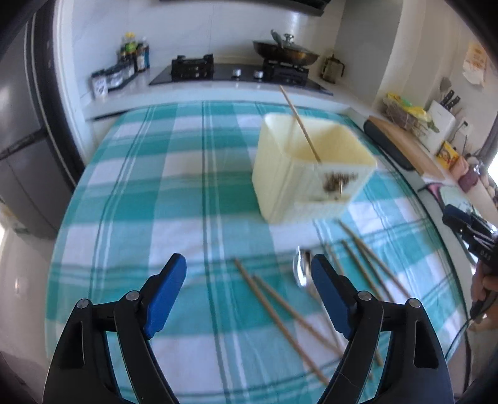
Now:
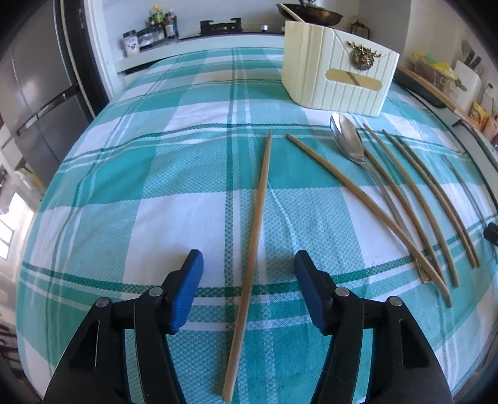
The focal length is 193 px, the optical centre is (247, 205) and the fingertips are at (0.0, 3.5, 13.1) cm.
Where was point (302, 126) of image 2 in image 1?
[269, 259]
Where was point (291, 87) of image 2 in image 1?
[261, 200]
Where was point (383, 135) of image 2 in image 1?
[342, 245]
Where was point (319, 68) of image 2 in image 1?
[291, 198]
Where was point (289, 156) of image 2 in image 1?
[257, 299]
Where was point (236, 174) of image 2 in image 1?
[219, 322]
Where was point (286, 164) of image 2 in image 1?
[254, 308]
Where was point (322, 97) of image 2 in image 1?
[291, 216]
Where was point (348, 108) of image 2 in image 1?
[314, 218]
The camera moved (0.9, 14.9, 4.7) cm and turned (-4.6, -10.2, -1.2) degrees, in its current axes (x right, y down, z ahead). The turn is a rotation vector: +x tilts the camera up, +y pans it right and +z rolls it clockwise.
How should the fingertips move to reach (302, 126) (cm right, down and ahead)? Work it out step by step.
In image 1: (269, 259)
Lens distortion: too large to triangulate
Estimated depth ≈ 20.9 cm
Right of the camera ≈ 6.6 cm
Down from the camera ≈ -9.5 cm
Offset = (right, down, depth) - fingertips = (6.6, -9.5, 20.9) - (0.0, 3.5, 13.1) = (6.6, -13.0, 7.8) cm
If I closed now, would that point be between the fingertips? no
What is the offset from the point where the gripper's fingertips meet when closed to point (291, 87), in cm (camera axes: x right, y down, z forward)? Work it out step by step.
In image 1: (261, 200)
Lens distortion: too large to triangulate
Estimated depth ≈ 24.6 cm
Right of the camera ≈ 6.6 cm
Down from the camera ≈ -18.0 cm
Offset = (right, down, depth) - fingertips = (6.6, -18.0, 24.6) - (0.0, 3.5, 13.1) = (6.6, -21.5, 11.5) cm
If I closed now, would that point be between the fingertips? no
